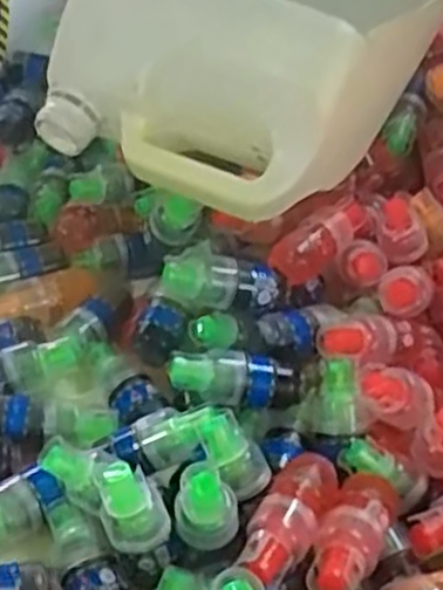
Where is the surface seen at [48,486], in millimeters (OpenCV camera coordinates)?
(-93, 103, 462)

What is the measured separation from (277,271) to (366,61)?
13.1 centimetres

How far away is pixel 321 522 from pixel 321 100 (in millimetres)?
223

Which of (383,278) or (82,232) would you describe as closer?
(383,278)

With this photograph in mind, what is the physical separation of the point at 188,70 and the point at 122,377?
184mm

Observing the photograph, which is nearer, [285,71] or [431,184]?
[285,71]

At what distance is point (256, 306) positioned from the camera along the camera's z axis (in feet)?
1.731

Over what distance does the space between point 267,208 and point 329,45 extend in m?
0.095

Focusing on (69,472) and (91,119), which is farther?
(91,119)

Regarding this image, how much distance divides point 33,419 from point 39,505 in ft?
0.175

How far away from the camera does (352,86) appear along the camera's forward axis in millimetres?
495

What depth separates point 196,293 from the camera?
0.522m

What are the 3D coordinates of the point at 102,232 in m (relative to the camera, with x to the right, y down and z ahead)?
(-0.085, -0.045, 0.622)

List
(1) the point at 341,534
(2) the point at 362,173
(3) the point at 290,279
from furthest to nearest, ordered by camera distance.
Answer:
(2) the point at 362,173 → (3) the point at 290,279 → (1) the point at 341,534

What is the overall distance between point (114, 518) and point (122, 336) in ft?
0.526

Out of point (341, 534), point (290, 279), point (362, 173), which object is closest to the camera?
point (341, 534)

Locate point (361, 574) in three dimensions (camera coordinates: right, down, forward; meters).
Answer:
(0.067, 0.134, 0.417)

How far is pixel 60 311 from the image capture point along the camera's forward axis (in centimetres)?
56.9

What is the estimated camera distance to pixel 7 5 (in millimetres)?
768

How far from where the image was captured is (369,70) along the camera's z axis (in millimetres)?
507

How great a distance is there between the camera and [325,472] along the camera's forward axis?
451 mm

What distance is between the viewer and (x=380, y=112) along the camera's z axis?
55.6cm

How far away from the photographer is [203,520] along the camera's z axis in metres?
0.418
